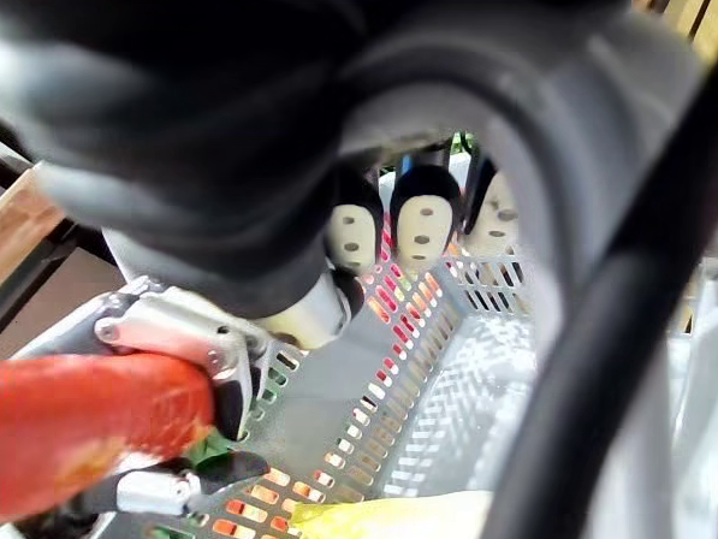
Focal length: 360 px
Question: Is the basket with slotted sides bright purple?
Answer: No, it's grey.

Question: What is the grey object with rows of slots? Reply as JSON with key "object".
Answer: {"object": "plastic basket"}

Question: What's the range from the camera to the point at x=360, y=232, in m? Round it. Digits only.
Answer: 0.09

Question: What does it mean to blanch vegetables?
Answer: Boil briefly, then cool in ice water.

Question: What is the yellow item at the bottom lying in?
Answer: It is lying in a grey plastic basket with slotted sides.

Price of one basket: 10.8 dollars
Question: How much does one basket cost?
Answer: One basket costs 10.8 dollars.

